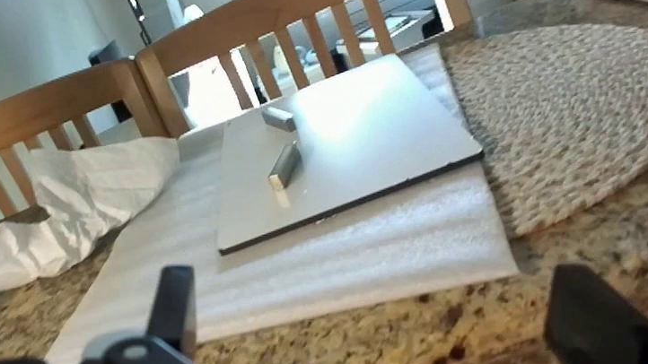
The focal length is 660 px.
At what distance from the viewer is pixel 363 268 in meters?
0.38

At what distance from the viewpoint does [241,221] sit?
48.9 centimetres

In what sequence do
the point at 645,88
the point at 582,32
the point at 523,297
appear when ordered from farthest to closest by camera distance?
the point at 582,32, the point at 645,88, the point at 523,297

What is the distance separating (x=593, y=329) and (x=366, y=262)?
246 millimetres

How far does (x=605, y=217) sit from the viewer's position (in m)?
0.38

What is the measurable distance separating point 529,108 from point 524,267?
0.616 feet

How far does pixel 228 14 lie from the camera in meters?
0.92

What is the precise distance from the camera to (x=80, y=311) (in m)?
0.47

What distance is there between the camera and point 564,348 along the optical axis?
0.16 meters

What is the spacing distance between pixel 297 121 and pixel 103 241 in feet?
0.71

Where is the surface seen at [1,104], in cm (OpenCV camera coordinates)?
(-46.3, -11.3, 91.2)

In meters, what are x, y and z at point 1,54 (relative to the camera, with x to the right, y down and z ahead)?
(-1.032, -0.412, 2.041)

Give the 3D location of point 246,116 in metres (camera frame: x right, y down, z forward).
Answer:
(-0.085, -0.071, 0.712)

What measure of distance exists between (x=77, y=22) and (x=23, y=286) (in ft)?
8.81

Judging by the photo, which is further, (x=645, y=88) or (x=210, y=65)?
(x=210, y=65)

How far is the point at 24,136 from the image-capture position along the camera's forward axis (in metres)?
0.92

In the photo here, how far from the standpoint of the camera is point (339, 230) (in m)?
0.43

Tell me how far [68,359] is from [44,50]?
2294 millimetres

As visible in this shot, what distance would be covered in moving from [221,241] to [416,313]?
0.562 ft

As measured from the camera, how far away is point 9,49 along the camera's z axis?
211.6cm

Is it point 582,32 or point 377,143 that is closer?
point 377,143

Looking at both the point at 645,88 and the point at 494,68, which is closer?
the point at 645,88

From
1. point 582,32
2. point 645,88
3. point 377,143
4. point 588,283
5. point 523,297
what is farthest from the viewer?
point 582,32
